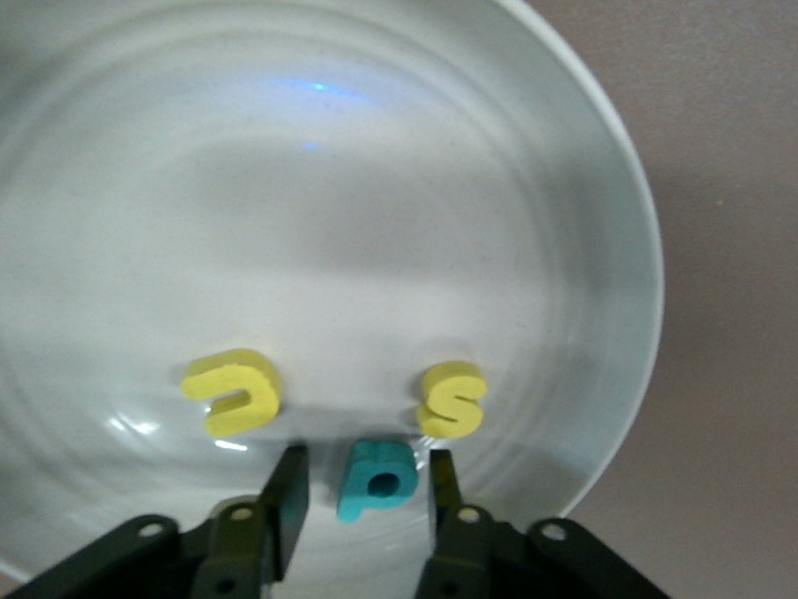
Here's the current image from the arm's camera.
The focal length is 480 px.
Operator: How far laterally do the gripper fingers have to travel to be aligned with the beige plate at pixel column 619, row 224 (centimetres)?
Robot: right by 6.4 cm
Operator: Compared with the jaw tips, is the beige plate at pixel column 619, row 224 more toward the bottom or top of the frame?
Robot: top
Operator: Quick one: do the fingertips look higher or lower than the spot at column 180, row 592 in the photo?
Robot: higher
